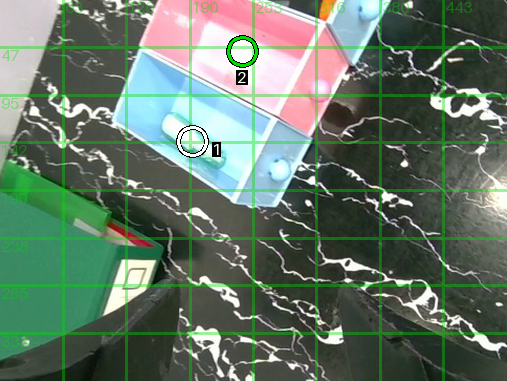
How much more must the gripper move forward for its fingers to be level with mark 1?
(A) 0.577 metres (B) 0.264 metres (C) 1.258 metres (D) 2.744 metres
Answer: B
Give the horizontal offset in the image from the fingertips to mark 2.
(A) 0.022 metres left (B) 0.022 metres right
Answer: A
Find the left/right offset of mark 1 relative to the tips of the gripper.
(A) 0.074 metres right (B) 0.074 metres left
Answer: B
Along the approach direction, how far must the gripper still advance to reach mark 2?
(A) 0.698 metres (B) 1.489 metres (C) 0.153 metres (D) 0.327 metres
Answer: D
